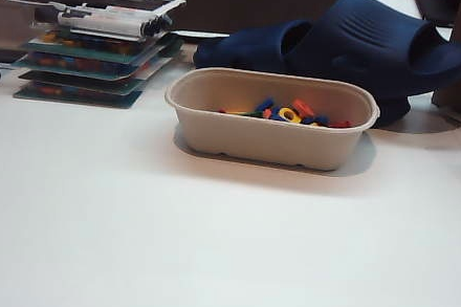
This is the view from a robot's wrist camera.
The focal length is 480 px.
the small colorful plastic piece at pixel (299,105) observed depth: 0.47 m
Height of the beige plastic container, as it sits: 0.05 m
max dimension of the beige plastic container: 0.16 m
